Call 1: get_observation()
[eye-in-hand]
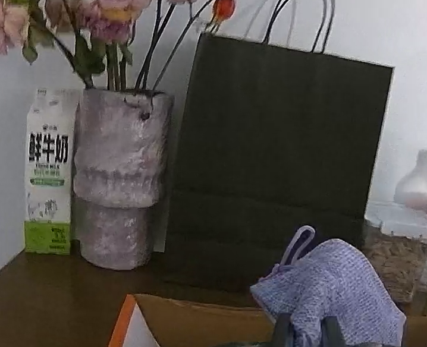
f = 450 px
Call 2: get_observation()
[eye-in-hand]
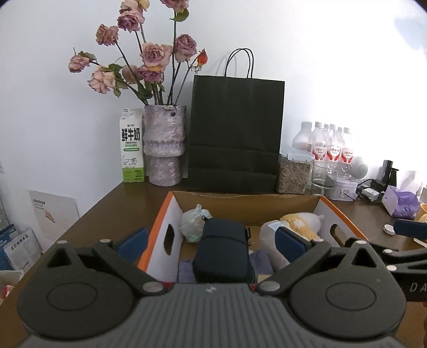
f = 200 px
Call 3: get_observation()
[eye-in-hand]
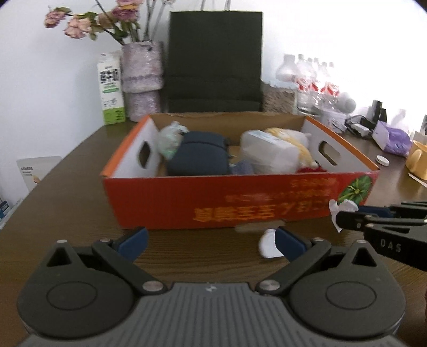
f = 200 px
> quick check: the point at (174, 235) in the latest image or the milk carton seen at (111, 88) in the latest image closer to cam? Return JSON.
{"result": "point at (174, 235) in the latest image"}
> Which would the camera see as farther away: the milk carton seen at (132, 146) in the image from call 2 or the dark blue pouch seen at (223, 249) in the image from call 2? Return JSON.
{"result": "milk carton"}
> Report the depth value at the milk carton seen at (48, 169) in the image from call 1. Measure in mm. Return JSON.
{"result_mm": 596}
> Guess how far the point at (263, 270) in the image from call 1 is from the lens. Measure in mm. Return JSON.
{"result_mm": 577}
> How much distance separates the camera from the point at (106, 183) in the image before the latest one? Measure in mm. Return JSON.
{"result_mm": 732}
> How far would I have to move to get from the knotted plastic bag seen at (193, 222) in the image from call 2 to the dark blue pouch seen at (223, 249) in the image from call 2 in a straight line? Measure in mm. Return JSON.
{"result_mm": 89}
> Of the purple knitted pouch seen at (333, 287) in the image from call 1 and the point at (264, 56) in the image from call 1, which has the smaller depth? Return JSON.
{"result": "purple knitted pouch seen at (333, 287) in the image from call 1"}
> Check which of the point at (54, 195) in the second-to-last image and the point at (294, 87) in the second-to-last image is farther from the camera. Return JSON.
{"result": "point at (54, 195) in the second-to-last image"}
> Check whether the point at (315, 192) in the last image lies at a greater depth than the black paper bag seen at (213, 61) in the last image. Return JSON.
{"result": false}
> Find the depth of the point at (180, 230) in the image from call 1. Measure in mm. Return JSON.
{"result_mm": 579}
